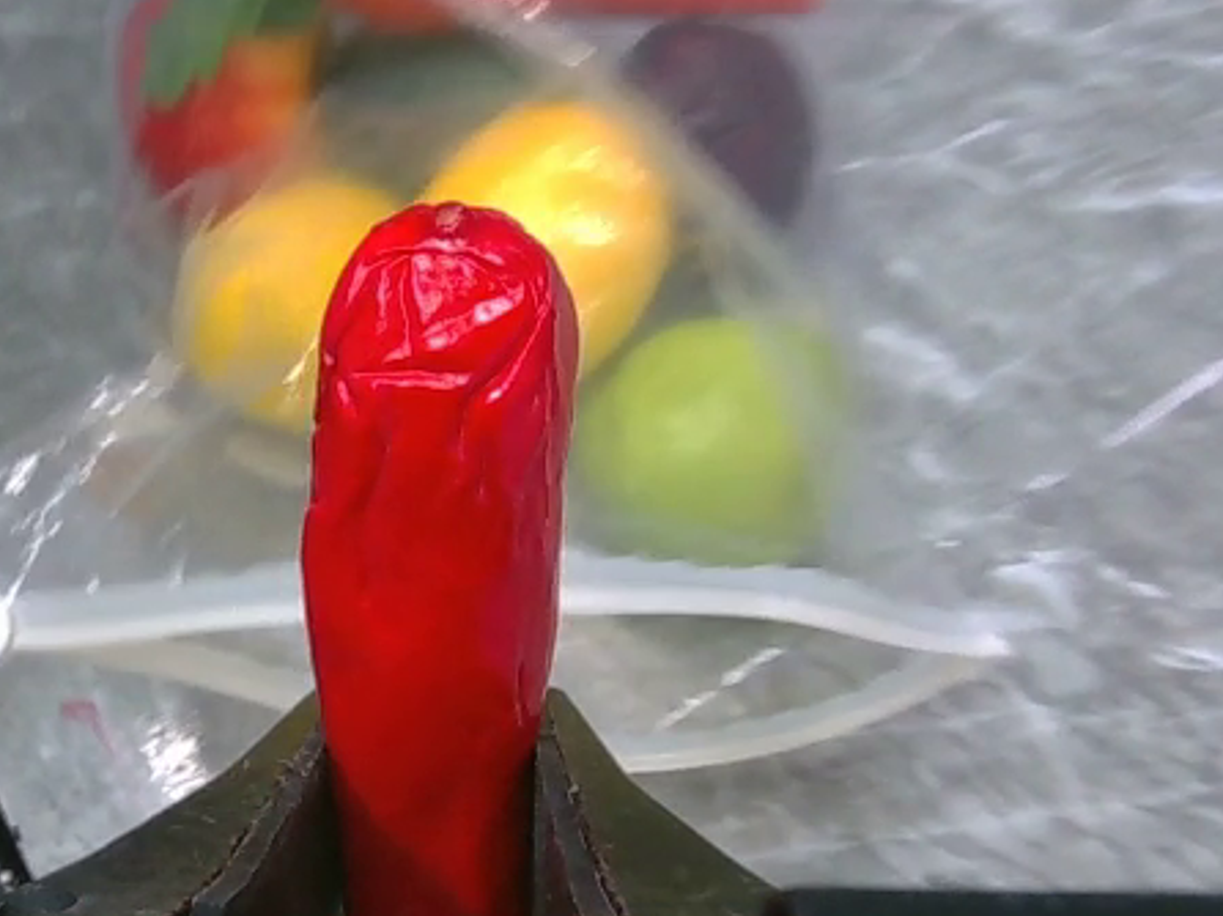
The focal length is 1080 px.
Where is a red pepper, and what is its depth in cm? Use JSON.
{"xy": [437, 558], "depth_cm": 10.3}
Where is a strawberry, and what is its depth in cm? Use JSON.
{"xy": [212, 78], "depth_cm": 29.7}
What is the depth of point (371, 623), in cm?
10.7
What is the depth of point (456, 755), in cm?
11.4
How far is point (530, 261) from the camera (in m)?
0.096
